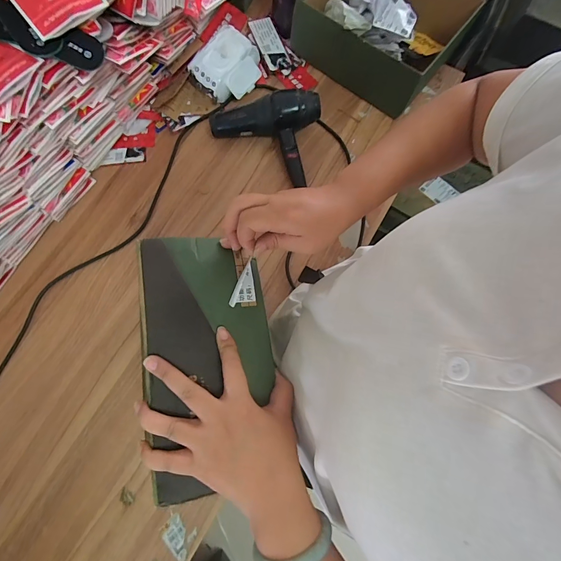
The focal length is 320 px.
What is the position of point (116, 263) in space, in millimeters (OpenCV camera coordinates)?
(-345, -37, 647)

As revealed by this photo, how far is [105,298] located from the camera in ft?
2.06

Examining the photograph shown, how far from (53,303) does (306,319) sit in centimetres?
55.9

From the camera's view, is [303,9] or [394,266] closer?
[394,266]

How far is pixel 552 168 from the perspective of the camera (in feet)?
0.68

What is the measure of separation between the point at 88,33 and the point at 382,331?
0.66m

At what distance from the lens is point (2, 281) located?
2.028 ft

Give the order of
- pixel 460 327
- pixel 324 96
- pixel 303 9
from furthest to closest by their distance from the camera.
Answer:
pixel 324 96 > pixel 303 9 > pixel 460 327

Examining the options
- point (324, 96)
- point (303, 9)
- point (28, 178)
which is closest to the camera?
point (28, 178)

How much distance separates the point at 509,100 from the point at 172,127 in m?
0.66

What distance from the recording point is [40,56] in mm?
462

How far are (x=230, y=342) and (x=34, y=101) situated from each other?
0.52 metres

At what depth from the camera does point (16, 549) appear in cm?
52.2

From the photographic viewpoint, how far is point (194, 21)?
2.264 ft

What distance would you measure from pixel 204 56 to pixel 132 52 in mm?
161

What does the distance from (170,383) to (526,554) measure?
0.828 ft

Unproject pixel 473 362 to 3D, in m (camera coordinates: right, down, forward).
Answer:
(0.100, 0.042, 0.177)

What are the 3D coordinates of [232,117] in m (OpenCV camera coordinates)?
(-0.104, -0.348, 0.661)

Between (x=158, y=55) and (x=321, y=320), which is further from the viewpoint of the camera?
(x=158, y=55)

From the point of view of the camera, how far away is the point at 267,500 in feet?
0.87

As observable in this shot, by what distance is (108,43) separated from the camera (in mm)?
539

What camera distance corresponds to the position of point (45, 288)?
62.6cm
